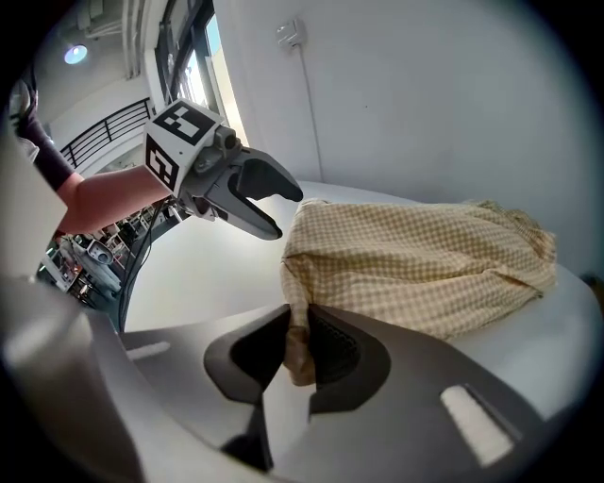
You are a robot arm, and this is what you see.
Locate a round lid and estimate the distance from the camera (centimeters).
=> I can't see the round lid here.
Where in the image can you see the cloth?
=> (x=299, y=324)
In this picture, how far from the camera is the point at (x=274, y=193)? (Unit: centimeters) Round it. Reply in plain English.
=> Relative to the camera, the point at (x=274, y=193) sits at a depth of 20 cm.
